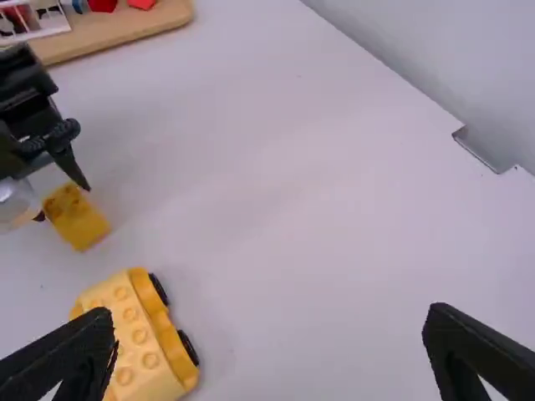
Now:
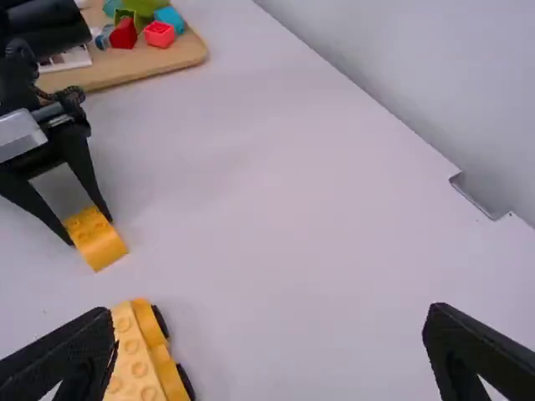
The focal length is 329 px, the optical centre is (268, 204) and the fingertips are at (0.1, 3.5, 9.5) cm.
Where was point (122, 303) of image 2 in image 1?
[118, 273]
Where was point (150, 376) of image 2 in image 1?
[151, 342]
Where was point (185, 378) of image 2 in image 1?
[187, 343]
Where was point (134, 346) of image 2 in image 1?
[132, 313]
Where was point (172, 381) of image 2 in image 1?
[174, 347]
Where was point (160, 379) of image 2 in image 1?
[161, 345]
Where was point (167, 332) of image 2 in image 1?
[167, 299]
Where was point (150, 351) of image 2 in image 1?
[149, 318]
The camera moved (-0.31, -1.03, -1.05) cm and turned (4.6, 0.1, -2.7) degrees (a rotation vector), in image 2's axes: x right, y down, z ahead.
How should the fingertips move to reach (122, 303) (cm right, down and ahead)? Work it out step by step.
In image 1: (118, 273)
Lens distortion: small
Without the rotation = (118, 273) rotated by (-4.6, -0.1, 2.7) degrees = (111, 294)
Disparity in x = 111 - 122 = -11 px
Pixels from centre = 111 - 268 = -157 px
Depth = (focal length * move right - pixels from centre * move ahead) / disparity = (329 * (-0.31) - (-157) * (-1.05)) / (-11) = (-101.99 - 164.85) / (-11) = -266.84 / (-11) = 24.3 cm
Right of the camera = (x - centre x) * depth / focal length = (122 - 268) * 24.3 / 329 = -10.8 cm
Down from the camera = (y - centre y) * depth / focal length = (303 - 204) * 24.3 / 329 = 7.3 cm
From the fingertips = (right, down, depth) - fingertips = (-10.8, 7.3, 24.3) - (0.1, 3.5, 9.5) = (-10.9, 3.8, 14.8) cm
Between the fingers? no
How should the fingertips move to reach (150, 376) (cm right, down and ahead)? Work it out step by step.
In image 1: (151, 342)
Lens distortion: small
Without the rotation = (151, 342) rotated by (-4.6, -0.1, 2.7) degrees = (139, 368)
Disparity in x = 139 - 150 = -11 px
Pixels from centre = 139 - 268 = -129 px
Depth = (focal length * move right - pixels from centre * move ahead) / disparity = (329 * (-0.31) - (-129) * (-1.05)) / (-11) = (-101.99 - 135.45) / (-11) = -237.44 / (-11) = 21.6 cm
Right of the camera ~ -7.8 cm
Down from the camera ~ 11.5 cm
From the fingertips = (right, down, depth) - fingertips = (-7.8, 11.5, 21.6) - (0.1, 3.5, 9.5) = (-7.9, 8.0, 12.1) cm
Between the fingers? no
